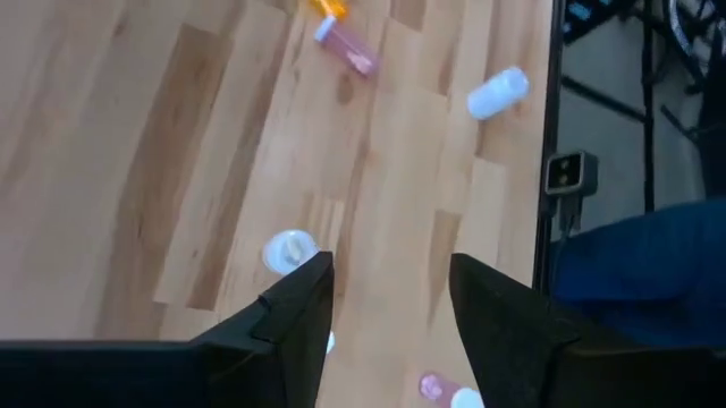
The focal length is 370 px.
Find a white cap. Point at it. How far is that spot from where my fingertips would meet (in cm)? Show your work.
Where the fingertips would meet: at (399, 271), depth ≈ 11.0 cm
White cap: at (503, 91), depth ≈ 36.3 cm
Forward = object depth − fingertip depth = 36.3 − 11.0 = 25.3 cm
Right of the fingertips ≈ 12.6 cm
Down from the fingertips ≈ -13.4 cm
Total distance = √(forward² + right² + down²) = √(25.3² + 12.6² + (-13.4)²) = 31.3 cm
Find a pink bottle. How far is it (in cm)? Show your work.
Pixel: (334, 37)
Edges: (321, 25), (375, 70)
Span in pixels = √((375 − 321)² + (70 − 25)²) = 70 px
Real span ≈ 6.6 cm
Depth = focal length × real span / span in pixels = 370 × 6.6 / 70 = 34.9 cm
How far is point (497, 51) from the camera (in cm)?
43.7
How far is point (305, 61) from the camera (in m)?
0.346
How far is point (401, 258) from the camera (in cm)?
34.8
